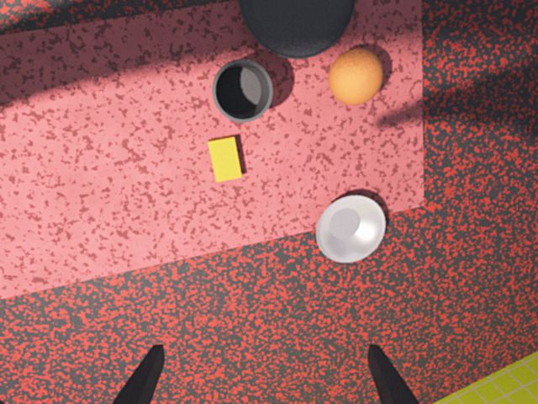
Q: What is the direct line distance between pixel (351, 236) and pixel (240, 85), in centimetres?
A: 28 cm
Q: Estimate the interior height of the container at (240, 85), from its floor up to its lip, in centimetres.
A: 6 cm
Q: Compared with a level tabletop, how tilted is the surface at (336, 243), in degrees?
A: 34°
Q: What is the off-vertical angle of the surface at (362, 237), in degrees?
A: 54°
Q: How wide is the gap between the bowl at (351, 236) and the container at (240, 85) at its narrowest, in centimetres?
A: 16 cm
